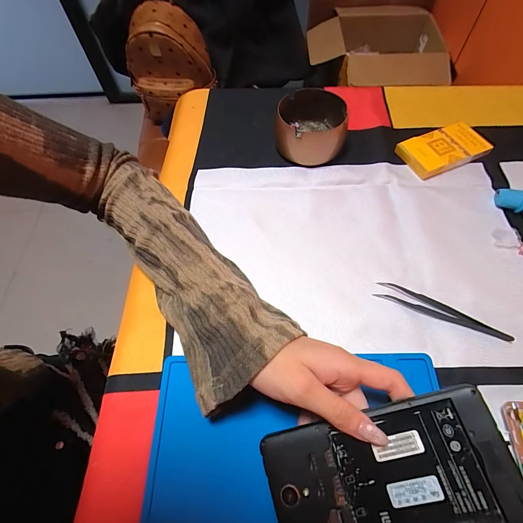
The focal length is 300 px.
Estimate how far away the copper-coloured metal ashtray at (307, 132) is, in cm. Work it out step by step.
Edge pixels: (311, 88), (311, 166)
Actual size parallel to the image plane ≈ 9.9 cm
Apparent size = 166 - 88 = 78 px
Distance from the camera = focal length × actual size / apparent size = 300 × 9.9 / 78 = 38.1 cm
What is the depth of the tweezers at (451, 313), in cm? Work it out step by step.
Edge pixels: (378, 294), (510, 342)
Actual size parallel to the image plane ≈ 12.8 cm
Apparent size = √((510 - 378)² + (342 - 294)²) = 140 px
Distance from the camera = focal length × actual size / apparent size = 300 × 12.8 / 140 = 27.4 cm
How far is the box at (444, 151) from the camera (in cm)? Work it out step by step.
Edge pixels: (395, 152), (493, 146)
Actual size parallel to the image plane ≈ 12.1 cm
Apparent size = √((493 - 395)² + (152 - 146)²) = 98 px
Distance from the camera = focal length × actual size / apparent size = 300 × 12.1 / 98 = 37.0 cm
